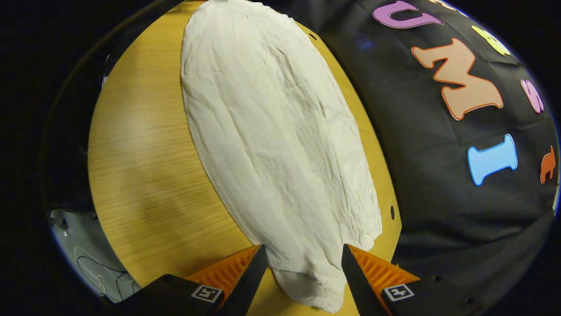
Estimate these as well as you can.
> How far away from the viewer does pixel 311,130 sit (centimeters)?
That's 22.7 centimeters.
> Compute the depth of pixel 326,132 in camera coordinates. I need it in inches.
9.2 inches or so.
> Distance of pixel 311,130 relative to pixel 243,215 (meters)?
Around 0.150 meters, point to point.
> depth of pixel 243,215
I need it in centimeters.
13.7 centimeters.
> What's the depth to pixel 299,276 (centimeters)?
Roughly 14.0 centimeters.
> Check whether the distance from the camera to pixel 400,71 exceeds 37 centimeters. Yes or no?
yes
